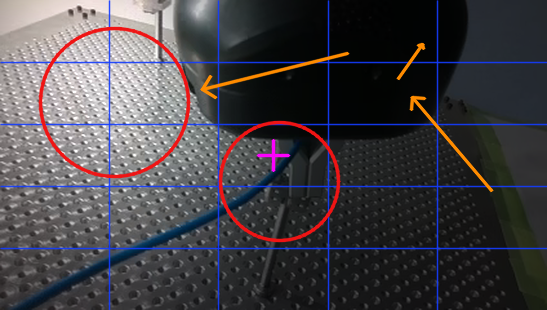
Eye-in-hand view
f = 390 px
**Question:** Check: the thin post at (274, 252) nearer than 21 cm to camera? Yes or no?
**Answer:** No.

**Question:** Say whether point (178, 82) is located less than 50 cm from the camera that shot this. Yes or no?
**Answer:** No.

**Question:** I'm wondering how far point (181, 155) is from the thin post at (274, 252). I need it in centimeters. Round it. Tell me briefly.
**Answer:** The direct distance between the thin post at (274, 252) and point (181, 155) works out to 22 cm.

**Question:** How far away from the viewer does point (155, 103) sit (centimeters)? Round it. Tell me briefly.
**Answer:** Seen from the camera, point (155, 103) lies at a depth of 57 cm.

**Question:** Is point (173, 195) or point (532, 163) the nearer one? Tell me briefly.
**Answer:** Between point (173, 195) and point (532, 163), the one that comes first in depth is point (173, 195).

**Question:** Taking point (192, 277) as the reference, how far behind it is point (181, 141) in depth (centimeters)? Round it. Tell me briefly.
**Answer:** Point (181, 141) is farther from the camera than point (192, 277) by 16 cm.

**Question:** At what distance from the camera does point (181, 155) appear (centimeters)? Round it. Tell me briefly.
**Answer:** From where the picture was taken, point (181, 155) is about 48 cm away.

